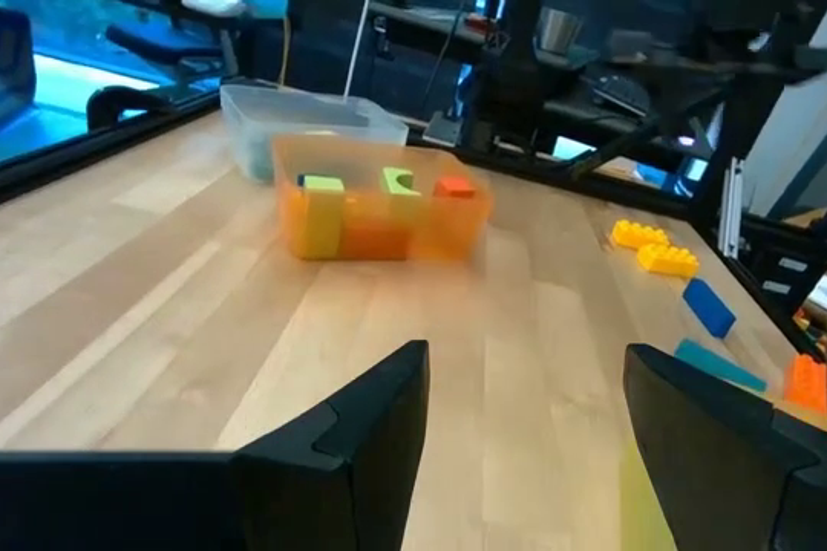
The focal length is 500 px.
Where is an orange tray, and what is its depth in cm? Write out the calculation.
Location: (354, 216)
Opposite edges: (277, 197), (490, 197)
Apparent size = 490 - 277 = 213 px
Physical size: about 18.8 cm
Depth = focal length * physical size / apparent size = 500 * 18.8 / 213 = 44.1 cm
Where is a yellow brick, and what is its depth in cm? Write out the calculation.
Location: (634, 234)
Opposite edges: (611, 231), (669, 241)
Apparent size = sqrt((669 - 611)^2 + (241 - 231)^2) = 59 px
Physical size: about 7.1 cm
Depth = focal length * physical size / apparent size = 500 * 7.1 / 59 = 60.2 cm
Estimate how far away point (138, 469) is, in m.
0.035
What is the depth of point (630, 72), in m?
0.444
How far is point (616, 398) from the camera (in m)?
0.362
